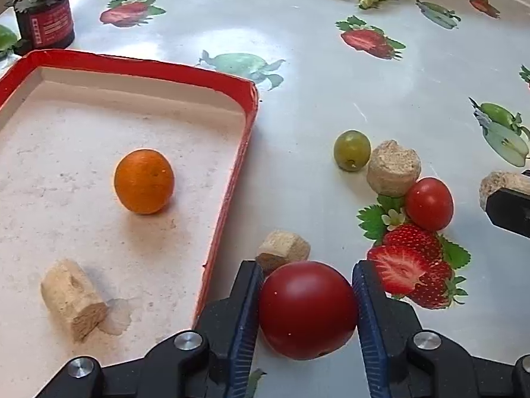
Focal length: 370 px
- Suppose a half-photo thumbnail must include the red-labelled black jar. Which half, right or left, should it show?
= left
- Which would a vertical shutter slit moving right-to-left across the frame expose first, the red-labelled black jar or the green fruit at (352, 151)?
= the green fruit
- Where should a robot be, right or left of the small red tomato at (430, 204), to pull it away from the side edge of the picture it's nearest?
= left
